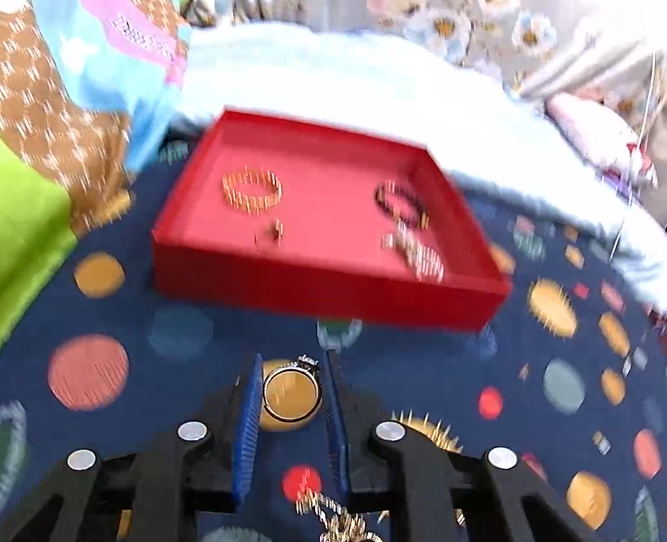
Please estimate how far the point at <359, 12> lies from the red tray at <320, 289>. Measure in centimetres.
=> Somewhere around 108.9 centimetres.
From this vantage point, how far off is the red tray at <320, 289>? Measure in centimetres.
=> 22.8 centimetres from the camera.
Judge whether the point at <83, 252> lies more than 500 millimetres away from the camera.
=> No
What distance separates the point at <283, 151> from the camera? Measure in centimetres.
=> It's 40.4 centimetres away.
